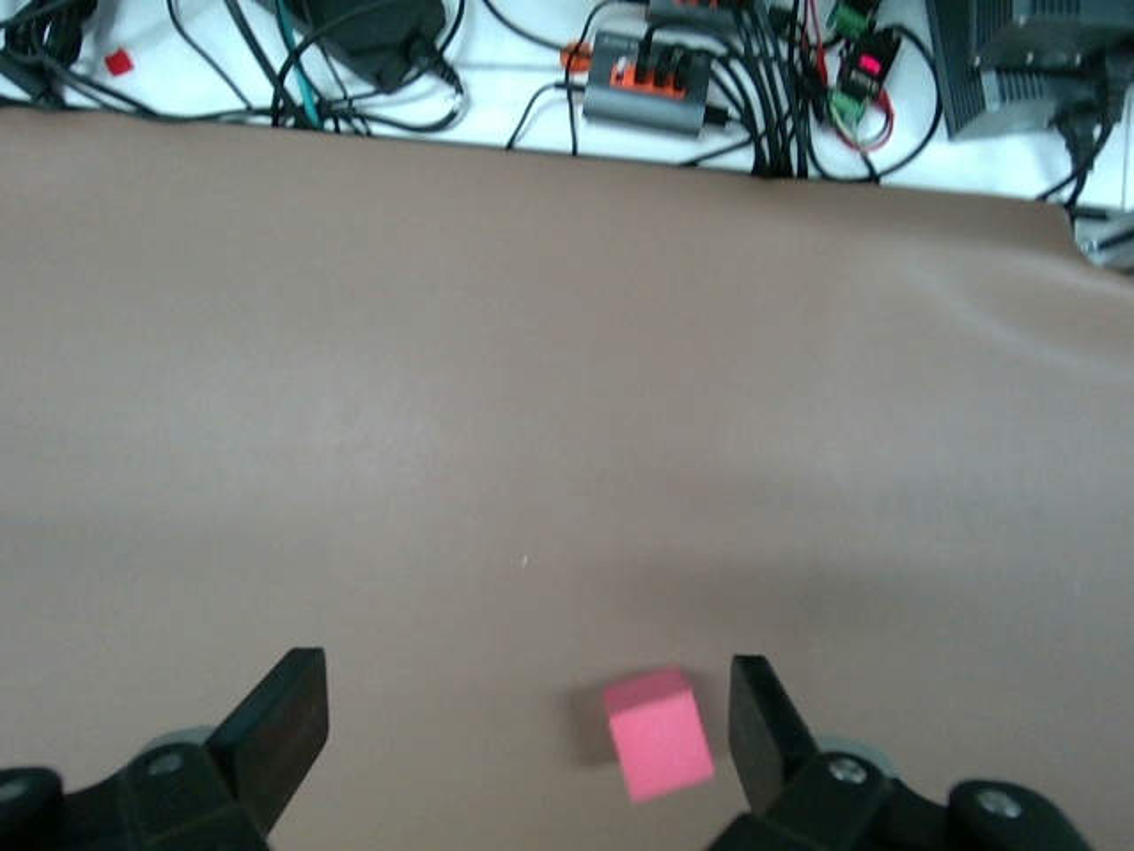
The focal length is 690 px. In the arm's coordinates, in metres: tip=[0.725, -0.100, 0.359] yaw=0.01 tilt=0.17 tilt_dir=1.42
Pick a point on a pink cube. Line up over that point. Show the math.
Pink cube: at (651, 710)
Going straight down, the gripper lands at: (548, 554)
Offset right in the picture ≈ 0.069 m
Offset up in the picture ≈ -0.102 m
Picture right, in the arm's axes = (cos(yaw), sin(yaw)) = (cos(0.01), sin(0.01)) = (1.000, 0.010)
Picture up, in the arm's axes = (-sin(yaw), cos(yaw)) = (-0.010, 1.000)
Move = offset right × picture right + offset up × picture up = 0.069 × (1.000, 0.010) + (-0.102) × (-0.010, 1.000) = (0.070, -0.101) m
New position = tip + move = (0.725, -0.100) + (0.070, -0.101) = (0.795, -0.201) m
Distance to move = √(0.070² + (-0.101)²) = 0.123 m
Lined up before the move (within 0.02 m)? 0.123 ≥ 0.02, so no
